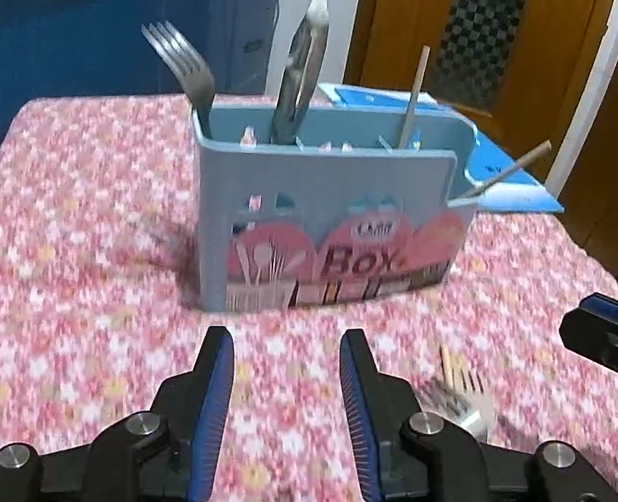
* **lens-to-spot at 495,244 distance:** 39.4 cm.
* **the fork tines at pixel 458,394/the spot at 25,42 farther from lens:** The spot at 25,42.
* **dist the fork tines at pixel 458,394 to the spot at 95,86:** 75.2 cm.
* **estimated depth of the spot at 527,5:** 117.5 cm.
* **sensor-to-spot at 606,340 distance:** 14.3 cm.
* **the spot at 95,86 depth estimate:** 68.8 cm.
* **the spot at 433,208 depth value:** 26.8 cm.
